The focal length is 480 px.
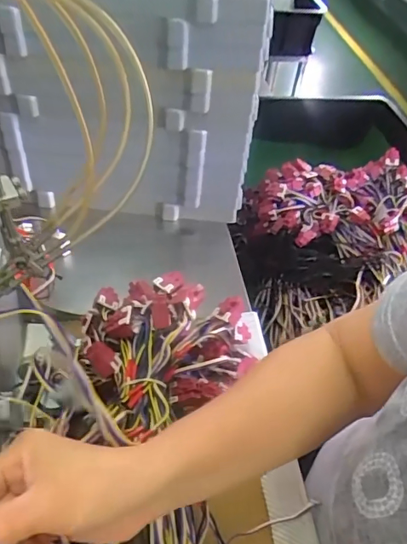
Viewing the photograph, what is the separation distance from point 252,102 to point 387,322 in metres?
0.442

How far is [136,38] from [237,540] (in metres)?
0.550

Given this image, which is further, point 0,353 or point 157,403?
point 0,353

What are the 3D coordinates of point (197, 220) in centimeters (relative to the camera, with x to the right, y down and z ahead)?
(-1.0, -7.8, 78.6)

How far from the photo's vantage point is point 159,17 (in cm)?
59.2

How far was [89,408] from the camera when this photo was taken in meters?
0.330

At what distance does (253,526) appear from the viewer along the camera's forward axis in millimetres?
378

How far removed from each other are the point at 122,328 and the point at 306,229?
0.504 metres

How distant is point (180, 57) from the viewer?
0.625 m

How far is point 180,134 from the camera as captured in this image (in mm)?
683

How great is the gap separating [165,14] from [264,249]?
1.351 feet

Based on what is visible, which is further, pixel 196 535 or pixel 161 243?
pixel 161 243

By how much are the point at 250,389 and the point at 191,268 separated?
18.81 inches

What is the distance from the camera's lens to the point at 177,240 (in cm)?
78.1

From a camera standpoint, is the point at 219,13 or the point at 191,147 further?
the point at 191,147

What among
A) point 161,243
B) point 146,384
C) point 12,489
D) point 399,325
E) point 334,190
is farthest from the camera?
point 334,190

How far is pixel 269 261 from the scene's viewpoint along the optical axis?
862 mm

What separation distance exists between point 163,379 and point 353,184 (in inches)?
23.97

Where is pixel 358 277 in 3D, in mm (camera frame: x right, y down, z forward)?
(237, 12, 762)

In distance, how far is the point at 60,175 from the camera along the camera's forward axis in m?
0.743

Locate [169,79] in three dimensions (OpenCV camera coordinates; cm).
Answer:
(-4.4, -23.3, 63.4)

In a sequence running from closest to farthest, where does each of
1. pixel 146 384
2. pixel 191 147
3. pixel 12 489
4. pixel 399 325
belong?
pixel 12 489 → pixel 399 325 → pixel 146 384 → pixel 191 147

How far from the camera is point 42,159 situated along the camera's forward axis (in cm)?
71.9
